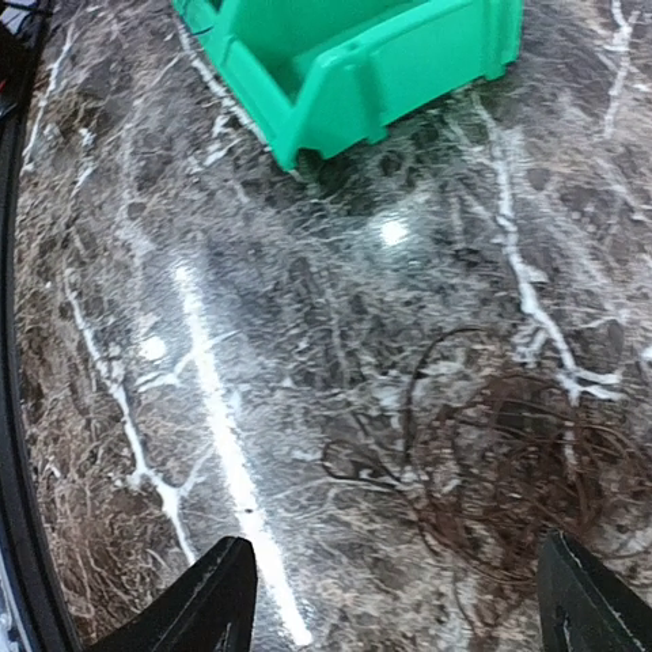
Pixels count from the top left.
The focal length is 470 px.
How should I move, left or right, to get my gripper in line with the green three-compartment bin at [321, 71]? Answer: Left
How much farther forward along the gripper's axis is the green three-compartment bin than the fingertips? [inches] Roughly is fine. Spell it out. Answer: Six inches
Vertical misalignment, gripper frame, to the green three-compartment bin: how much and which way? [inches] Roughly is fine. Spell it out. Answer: Up four inches
